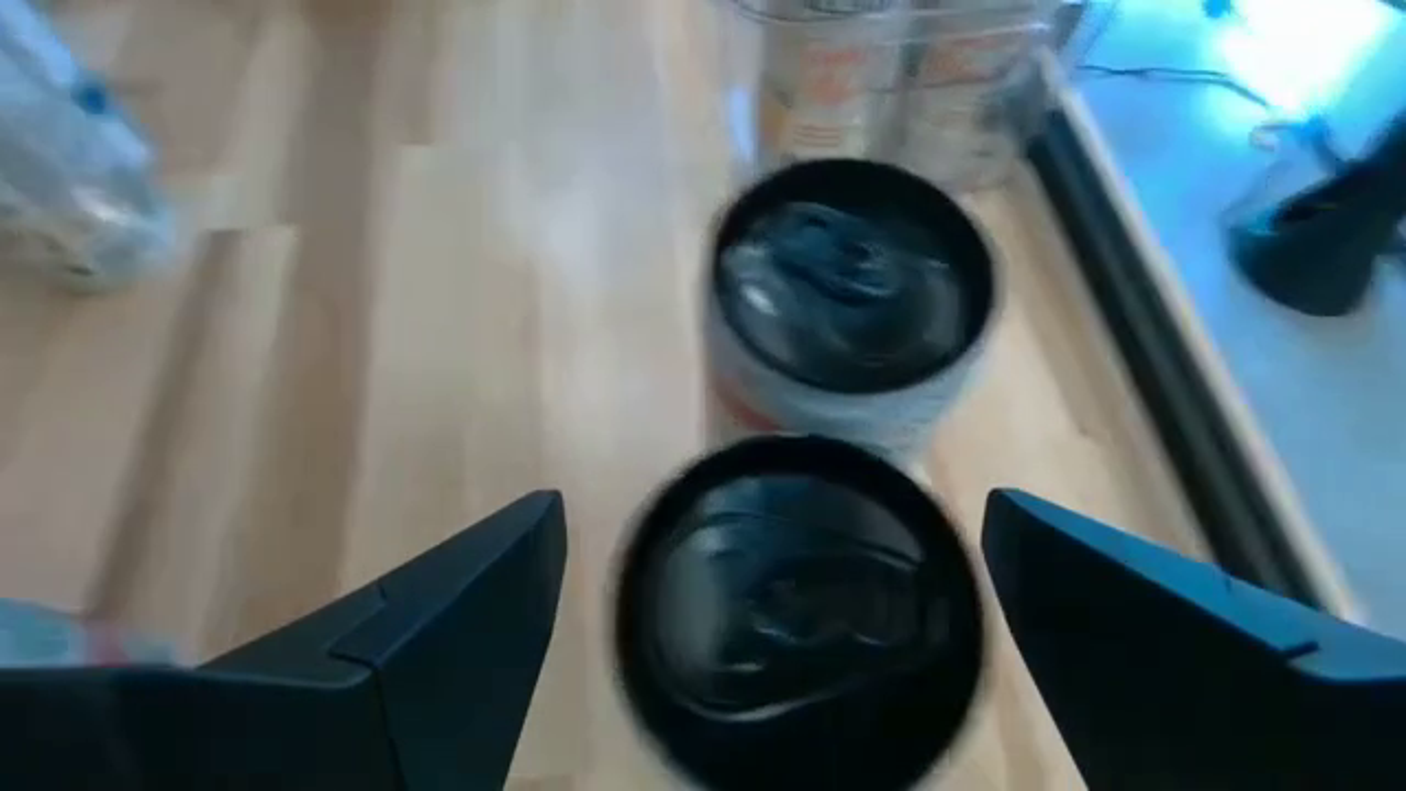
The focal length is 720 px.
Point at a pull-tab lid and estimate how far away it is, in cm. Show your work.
Location: (798, 616)
Endpoints: (616, 614), (978, 614)
Apparent size = 978 - 616 = 362 px
Physical size ≈ 5.2 cm
Distance from the camera = focal length * physical size / apparent size = 720 * 5.2 / 362 = 10.3 cm
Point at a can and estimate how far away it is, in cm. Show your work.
Location: (851, 308)
Endpoints: (705, 291), (988, 325)
Apparent size = sqrt((988 - 705)^2 + (325 - 291)^2) = 285 px
Physical size ≈ 5.1 cm
Distance from the camera = focal length * physical size / apparent size = 720 * 5.1 / 285 = 12.9 cm
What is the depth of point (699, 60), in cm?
40.5
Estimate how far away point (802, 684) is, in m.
0.098
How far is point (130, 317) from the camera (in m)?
0.315
